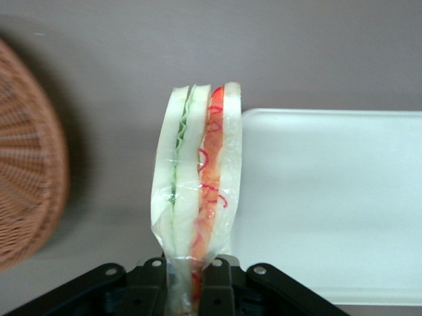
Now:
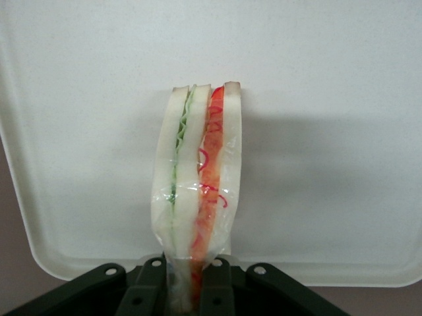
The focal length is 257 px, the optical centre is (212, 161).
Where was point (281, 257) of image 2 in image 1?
[392, 285]
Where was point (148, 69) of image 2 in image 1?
[325, 167]
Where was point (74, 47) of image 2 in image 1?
[282, 154]
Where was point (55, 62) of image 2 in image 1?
[268, 163]
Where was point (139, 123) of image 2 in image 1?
[313, 199]
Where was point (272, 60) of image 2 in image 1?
[403, 163]
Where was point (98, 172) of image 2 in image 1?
[278, 229]
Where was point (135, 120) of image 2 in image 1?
[311, 197]
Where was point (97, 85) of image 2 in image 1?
[291, 176]
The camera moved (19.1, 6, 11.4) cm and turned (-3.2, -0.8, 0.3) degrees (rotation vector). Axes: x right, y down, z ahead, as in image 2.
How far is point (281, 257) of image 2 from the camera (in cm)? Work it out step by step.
In image 1: (392, 285)
Lens distortion: small
Without the rotation = (392, 285) rotated by (3.2, 0.8, -0.3) degrees = (393, 268)
Shift in x = 393 - 281 = 112 px
Pixels from centre = 393 - 212 = 181 px
Depth = (focal length * move right - pixels from centre * move ahead) / shift = (257 * 19.1 - 181 * 11.4) / 112 = (4908.7 - 2063.4) / 112 = 2845.3 / 112 = 25.4 cm
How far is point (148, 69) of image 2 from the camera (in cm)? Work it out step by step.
In image 1: (325, 167)
Lens distortion: small
Without the rotation = (325, 167) rotated by (3.2, 0.8, -0.3) degrees = (329, 152)
Shift in x = 329 - 148 = 181 px
Pixels from centre = 329 - 212 = 117 px
Depth = (focal length * move right - pixels from centre * move ahead) / shift = (257 * 19.1 - 117 * 11.4) / 181 = (4908.7 - 1333.8) / 181 = 3574.9 / 181 = 19.8 cm
